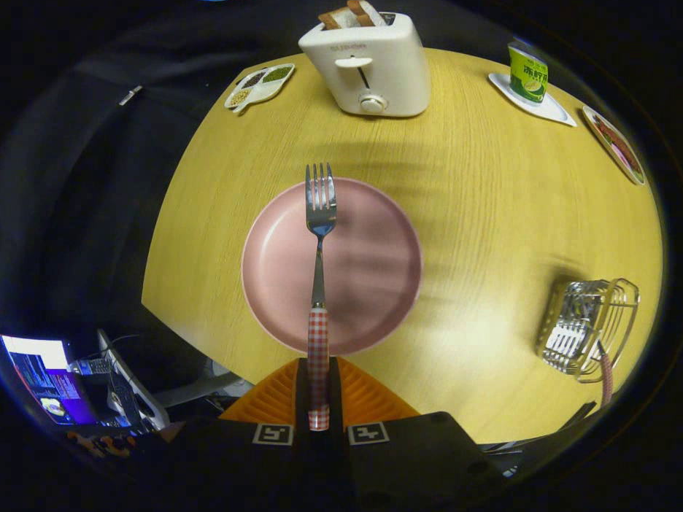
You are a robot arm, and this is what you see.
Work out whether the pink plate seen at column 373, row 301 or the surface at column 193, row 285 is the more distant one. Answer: The surface at column 193, row 285.
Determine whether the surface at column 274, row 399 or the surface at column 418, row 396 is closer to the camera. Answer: The surface at column 274, row 399.
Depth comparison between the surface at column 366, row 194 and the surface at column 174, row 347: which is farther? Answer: The surface at column 174, row 347.
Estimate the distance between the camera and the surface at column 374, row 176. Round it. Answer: ~0.29 m.
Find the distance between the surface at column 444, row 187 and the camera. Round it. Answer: ~0.26 m.
